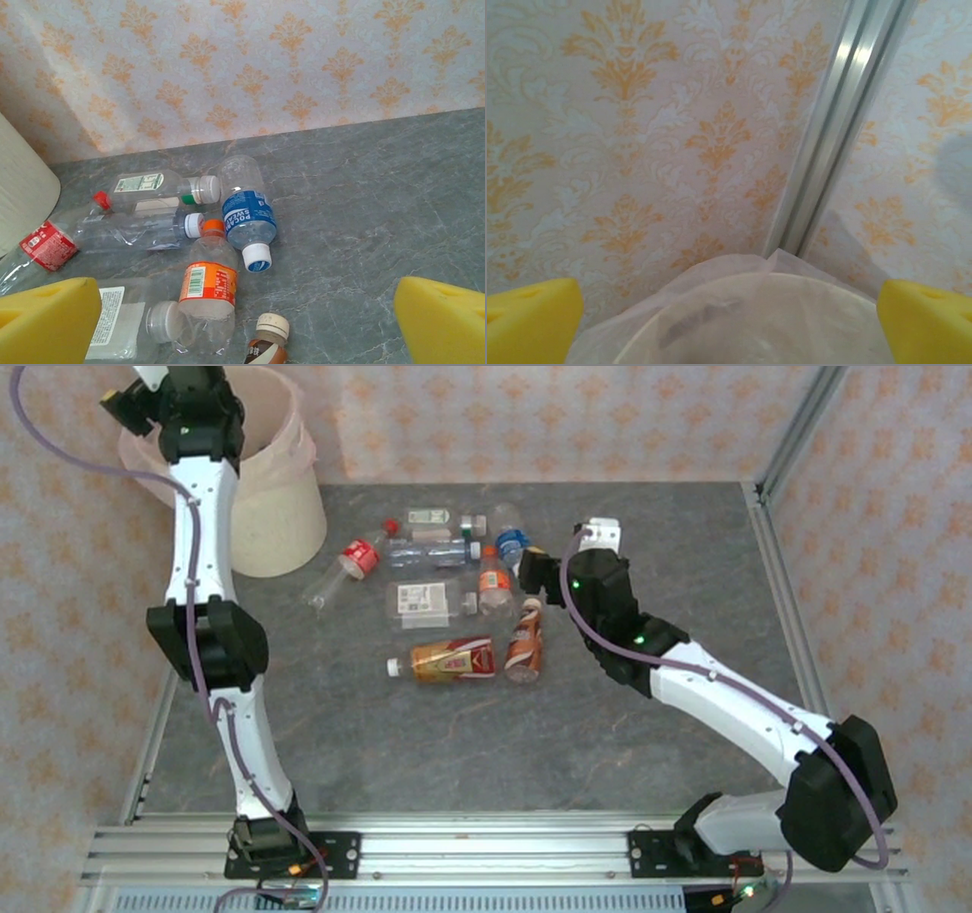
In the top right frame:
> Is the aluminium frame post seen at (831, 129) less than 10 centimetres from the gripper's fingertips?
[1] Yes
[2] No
2
